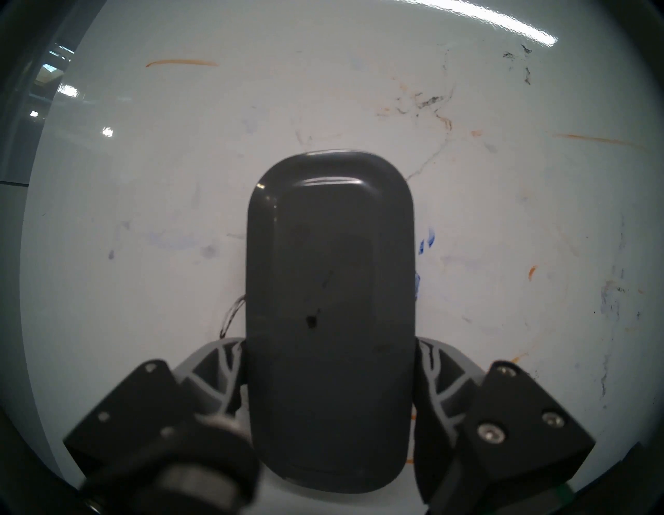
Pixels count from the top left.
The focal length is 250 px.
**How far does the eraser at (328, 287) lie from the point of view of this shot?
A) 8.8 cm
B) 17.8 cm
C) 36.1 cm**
A)

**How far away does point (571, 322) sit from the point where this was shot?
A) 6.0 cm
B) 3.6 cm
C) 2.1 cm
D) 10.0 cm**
D)

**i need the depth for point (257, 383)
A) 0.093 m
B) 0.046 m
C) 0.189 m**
A)

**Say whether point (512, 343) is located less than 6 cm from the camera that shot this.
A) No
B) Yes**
A)

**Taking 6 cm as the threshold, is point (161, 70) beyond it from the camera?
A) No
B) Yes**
B)

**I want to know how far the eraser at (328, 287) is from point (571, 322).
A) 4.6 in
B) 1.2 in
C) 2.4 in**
A)

